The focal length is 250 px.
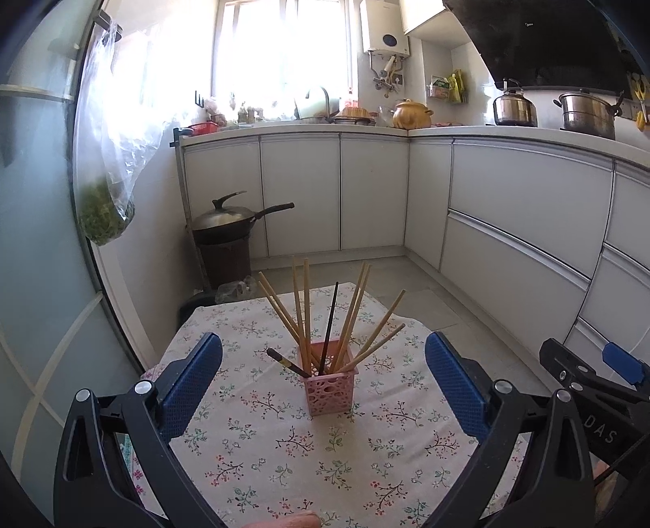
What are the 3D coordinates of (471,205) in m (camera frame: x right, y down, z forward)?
(0.585, -0.239, 0.860)

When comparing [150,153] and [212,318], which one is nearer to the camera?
[150,153]

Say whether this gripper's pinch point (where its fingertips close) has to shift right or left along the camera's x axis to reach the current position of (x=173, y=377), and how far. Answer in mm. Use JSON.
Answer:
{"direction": "left", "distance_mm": 56}

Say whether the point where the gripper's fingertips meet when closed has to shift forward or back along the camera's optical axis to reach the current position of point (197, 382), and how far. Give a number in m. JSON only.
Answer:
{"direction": "back", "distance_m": 0.048}

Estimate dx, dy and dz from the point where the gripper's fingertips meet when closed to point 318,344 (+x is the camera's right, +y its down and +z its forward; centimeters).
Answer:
(-1.0, 8.3, 23.3)

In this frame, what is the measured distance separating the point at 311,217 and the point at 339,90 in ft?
3.601

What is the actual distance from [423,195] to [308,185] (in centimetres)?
59.7

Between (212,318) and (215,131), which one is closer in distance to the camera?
(212,318)

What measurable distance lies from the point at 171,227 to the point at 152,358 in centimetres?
64.3

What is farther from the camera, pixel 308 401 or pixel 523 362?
pixel 523 362

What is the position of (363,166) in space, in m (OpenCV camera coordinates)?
(0.202, -0.523, 1.239)

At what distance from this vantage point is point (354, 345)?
0.485 m

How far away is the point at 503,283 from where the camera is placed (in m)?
0.732

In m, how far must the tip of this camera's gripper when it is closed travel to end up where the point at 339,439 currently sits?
0.276

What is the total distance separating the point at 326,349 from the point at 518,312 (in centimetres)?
73.4

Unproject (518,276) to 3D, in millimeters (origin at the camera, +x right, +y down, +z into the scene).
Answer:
(649, 36, 654)

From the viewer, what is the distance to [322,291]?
2.180 ft

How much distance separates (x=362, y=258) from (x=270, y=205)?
0.614 meters

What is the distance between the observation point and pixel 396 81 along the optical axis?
149.0 centimetres

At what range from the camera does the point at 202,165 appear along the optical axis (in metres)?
1.062

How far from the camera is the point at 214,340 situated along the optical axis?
103mm

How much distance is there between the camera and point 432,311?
100.9 cm

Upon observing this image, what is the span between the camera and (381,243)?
1.464 metres

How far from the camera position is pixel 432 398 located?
1.152 feet

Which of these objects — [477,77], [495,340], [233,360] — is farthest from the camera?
[477,77]

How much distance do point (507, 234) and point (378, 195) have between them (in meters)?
0.770

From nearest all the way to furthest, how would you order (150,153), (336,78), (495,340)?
(150,153) → (495,340) → (336,78)
